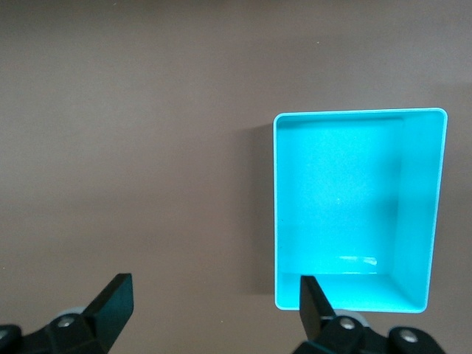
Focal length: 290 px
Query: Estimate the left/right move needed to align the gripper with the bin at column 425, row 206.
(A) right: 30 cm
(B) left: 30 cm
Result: A
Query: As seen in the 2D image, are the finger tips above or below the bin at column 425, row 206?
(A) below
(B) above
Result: A
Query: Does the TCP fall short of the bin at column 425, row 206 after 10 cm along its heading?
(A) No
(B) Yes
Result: B
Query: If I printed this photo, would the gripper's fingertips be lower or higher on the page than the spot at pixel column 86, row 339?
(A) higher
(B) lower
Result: A
